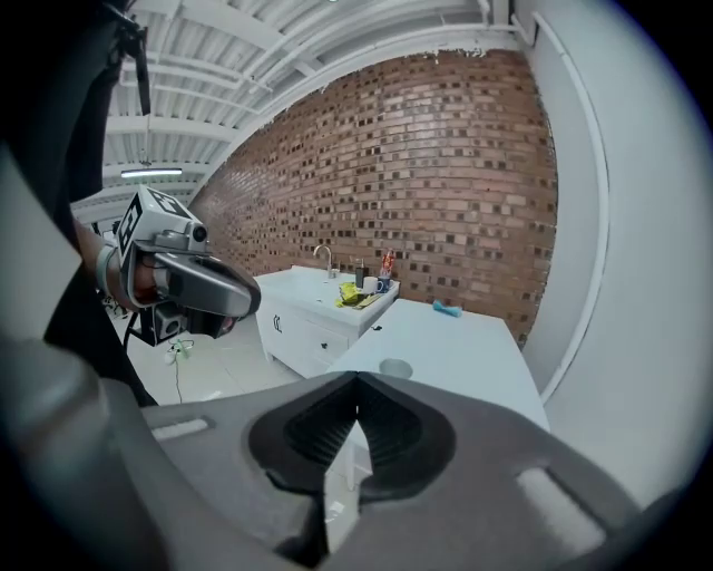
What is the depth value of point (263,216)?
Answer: About 165.3 cm from the camera.
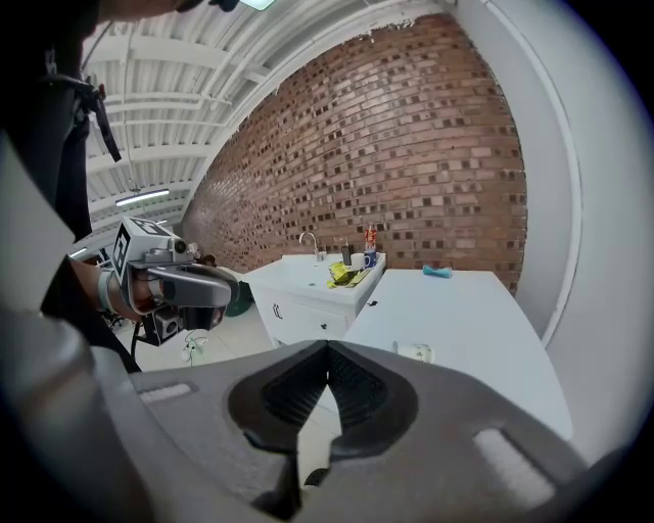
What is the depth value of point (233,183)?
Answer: About 171.8 cm from the camera.
